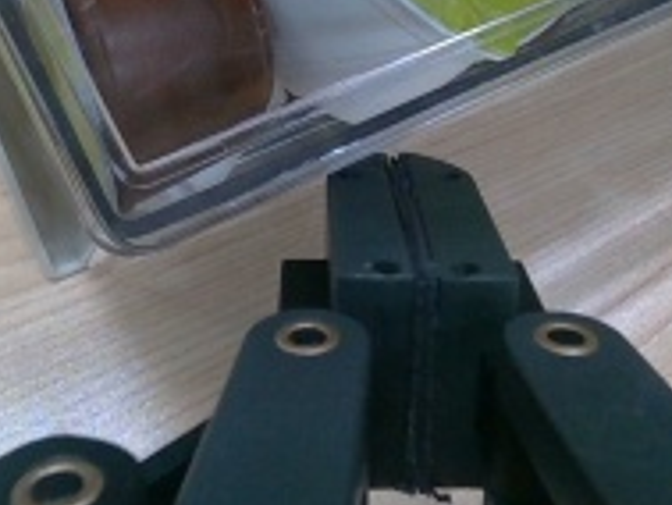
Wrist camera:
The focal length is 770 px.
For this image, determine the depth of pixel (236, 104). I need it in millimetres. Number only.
113

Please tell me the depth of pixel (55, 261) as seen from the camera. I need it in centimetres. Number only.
17.0

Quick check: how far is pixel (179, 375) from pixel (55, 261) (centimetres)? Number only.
3.7

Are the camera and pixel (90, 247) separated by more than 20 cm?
no

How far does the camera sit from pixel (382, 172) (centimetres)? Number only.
12.6

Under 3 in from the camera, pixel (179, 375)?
no

